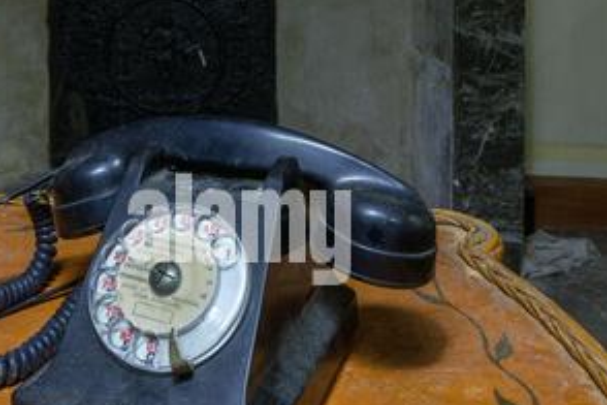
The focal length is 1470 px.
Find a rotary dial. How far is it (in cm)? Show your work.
Location: (170, 290)
Opposite edges: (120, 360), (219, 217)
Span in the image = sqrt((219 - 120)**2 + (360 - 217)**2) = 174 px
Actual span ~ 9.2 cm
Distance = focal length * actual span / span in the image = 1470 * 9.2 / 174 = 77.7 cm
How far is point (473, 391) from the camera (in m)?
0.833
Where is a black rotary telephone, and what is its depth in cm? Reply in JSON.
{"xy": [190, 300], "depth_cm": 76.9}
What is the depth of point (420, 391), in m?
0.833
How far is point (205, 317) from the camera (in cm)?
76.3
